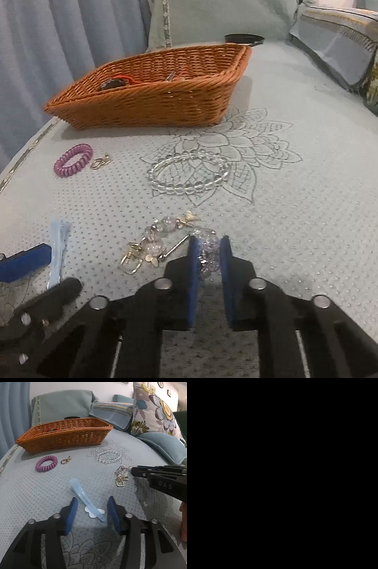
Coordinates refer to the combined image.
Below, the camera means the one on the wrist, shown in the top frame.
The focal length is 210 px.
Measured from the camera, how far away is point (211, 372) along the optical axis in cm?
7.8

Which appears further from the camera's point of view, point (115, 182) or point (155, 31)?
point (155, 31)

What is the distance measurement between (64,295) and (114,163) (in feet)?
0.458

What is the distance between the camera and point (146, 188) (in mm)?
174

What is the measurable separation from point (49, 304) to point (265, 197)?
16.6 cm

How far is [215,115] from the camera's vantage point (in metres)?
0.208

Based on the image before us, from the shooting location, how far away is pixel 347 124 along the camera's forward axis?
20.5 centimetres

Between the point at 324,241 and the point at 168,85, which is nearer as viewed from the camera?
the point at 324,241

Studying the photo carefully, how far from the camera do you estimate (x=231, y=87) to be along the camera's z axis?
174 millimetres

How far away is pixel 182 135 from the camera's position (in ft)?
0.716

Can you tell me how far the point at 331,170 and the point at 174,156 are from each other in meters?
0.147

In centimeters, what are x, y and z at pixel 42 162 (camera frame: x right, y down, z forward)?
(-22.6, -4.2, 26.2)

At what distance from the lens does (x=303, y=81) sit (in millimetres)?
308

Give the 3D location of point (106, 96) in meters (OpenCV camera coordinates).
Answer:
(-0.089, -0.097, 0.193)

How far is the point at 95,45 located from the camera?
25.72 inches

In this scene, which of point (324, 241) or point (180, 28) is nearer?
point (324, 241)
